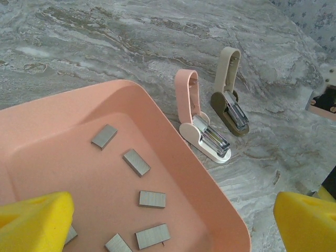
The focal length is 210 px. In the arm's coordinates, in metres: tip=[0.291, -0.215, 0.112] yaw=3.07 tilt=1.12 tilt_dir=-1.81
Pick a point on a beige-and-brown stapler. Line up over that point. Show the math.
Beige-and-brown stapler: pixel (231, 107)
Where the gripper would land: (136, 236)
Gap right in the picture ≈ 0.103 m
Gap up in the picture ≈ 0.151 m
Picture right, in the arm's axes = (cos(yaw), sin(yaw)) = (cos(3.07), sin(3.07)) = (-0.997, 0.072)
Picture up, in the arm's axes = (-sin(yaw), cos(yaw)) = (-0.072, -0.997)
Move = gap right · picture right + gap up · picture up = 0.103 · (-0.997, 0.072) + 0.151 · (-0.072, -0.997) = (-0.114, -0.143) m
New position = tip + move = (0.291, -0.215) + (-0.114, -0.143) = (0.177, -0.358) m
Length of the move = √((-0.114)² + (-0.143)²) = 0.183 m
Lined up already (within 0.02 m)? 0.183 ≥ 0.02, so no
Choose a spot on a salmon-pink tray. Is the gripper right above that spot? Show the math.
Salmon-pink tray: pixel (210, 194)
Where the gripper would land: (136, 236)
Gap right in the picture ≈ 0.054 m
Gap up in the picture ≈ 0.031 m
Picture right, in the arm's axes = (cos(yaw), sin(yaw)) = (cos(3.07), sin(3.07)) = (-0.997, 0.072)
Picture up, in the arm's axes = (-sin(yaw), cos(yaw)) = (-0.072, -0.997)
Move = gap right · picture right + gap up · picture up = 0.054 · (-0.997, 0.072) + 0.031 · (-0.072, -0.997) = (-0.056, -0.027) m
New position = tip + move = (0.291, -0.215) + (-0.056, -0.027) = (0.235, -0.242) m
Length of the move = √((-0.056)² + (-0.027)²) = 0.062 m
Lined up (within 0.02 m)? 0.062 ≥ 0.02, so no
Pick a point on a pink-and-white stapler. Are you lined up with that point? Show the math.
Pink-and-white stapler: pixel (202, 134)
Where the gripper would land: (136, 236)
Gap right in the picture ≈ 0.059 m
Gap up in the picture ≈ 0.100 m
Picture right, in the arm's axes = (cos(yaw), sin(yaw)) = (cos(3.07), sin(3.07)) = (-0.997, 0.072)
Picture up, in the arm's axes = (-sin(yaw), cos(yaw)) = (-0.072, -0.997)
Move = gap right · picture right + gap up · picture up = 0.059 · (-0.997, 0.072) + 0.100 · (-0.072, -0.997) = (-0.066, -0.095) m
New position = tip + move = (0.291, -0.215) + (-0.066, -0.095) = (0.225, -0.310) m
Length of the move = √((-0.066)² + (-0.095)²) = 0.116 m
Lined up (within 0.02 m)? 0.116 ≥ 0.02, so no
